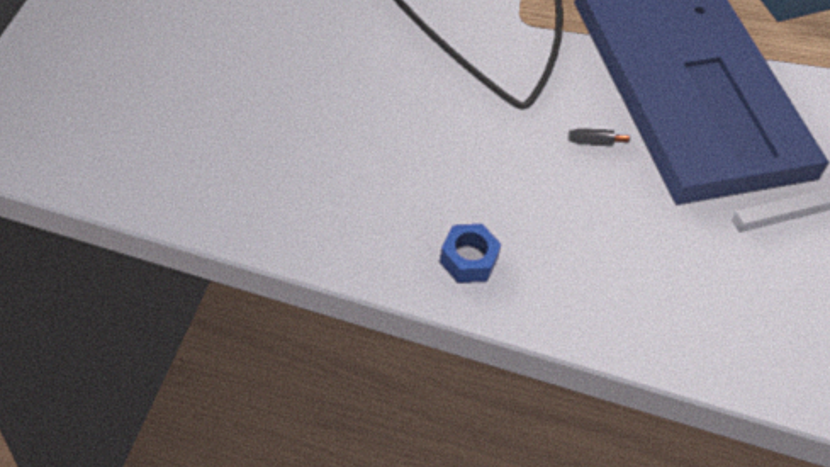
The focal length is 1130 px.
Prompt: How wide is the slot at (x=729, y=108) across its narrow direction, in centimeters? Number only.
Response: 3

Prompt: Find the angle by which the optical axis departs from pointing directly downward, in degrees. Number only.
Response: 35

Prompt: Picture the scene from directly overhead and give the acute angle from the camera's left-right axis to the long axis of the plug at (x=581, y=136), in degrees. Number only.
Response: 1

